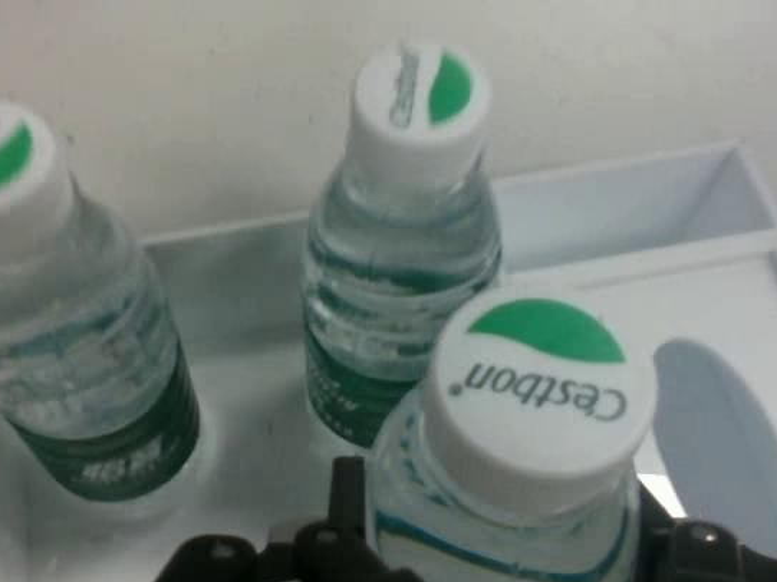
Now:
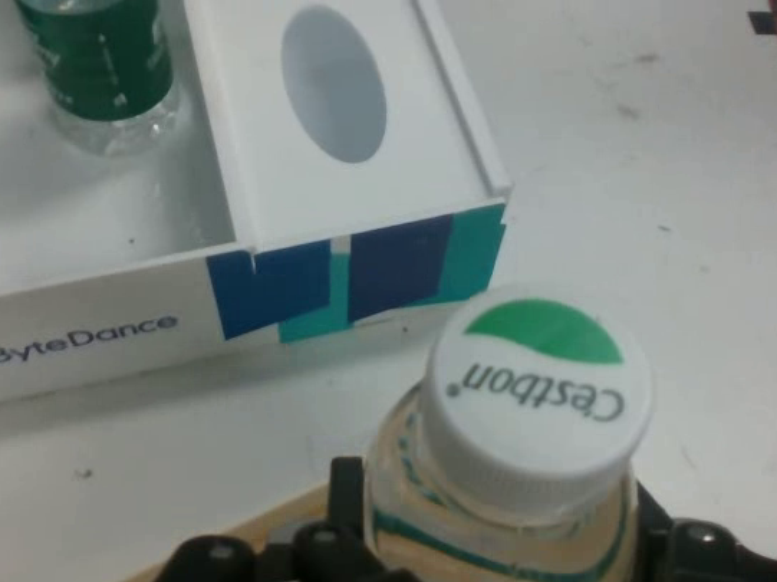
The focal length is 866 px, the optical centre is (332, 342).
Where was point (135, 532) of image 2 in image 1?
out of view
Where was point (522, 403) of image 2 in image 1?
moved
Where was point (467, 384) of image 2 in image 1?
moved
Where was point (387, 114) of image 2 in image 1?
out of view
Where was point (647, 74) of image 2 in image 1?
out of view
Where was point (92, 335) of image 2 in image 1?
out of view
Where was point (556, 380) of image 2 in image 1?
moved
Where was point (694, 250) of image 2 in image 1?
out of view
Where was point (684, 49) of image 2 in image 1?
out of view
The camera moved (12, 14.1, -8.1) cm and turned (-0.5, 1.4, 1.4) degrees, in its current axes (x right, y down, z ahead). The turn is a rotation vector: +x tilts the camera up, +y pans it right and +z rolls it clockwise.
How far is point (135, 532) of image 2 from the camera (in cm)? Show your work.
Same point in image 1: out of view, so can't triangulate
Depth ≈ 35.7 cm
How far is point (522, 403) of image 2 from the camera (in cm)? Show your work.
Same point in image 1: it moved, so can't triangulate
Depth ≈ 12.9 cm
